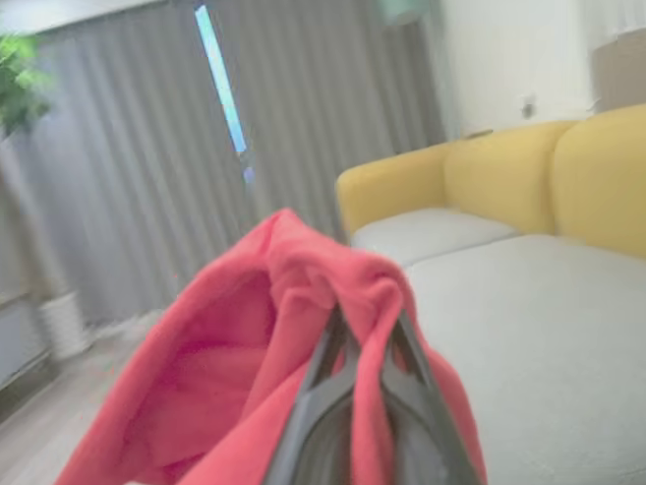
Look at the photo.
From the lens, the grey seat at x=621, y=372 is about 625 mm away.
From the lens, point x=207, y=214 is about 3574 mm away.
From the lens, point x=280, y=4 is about 3395 mm away.
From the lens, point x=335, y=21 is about 3416 mm away.
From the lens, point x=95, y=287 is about 3604 mm away.
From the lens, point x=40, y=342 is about 2559 mm away.
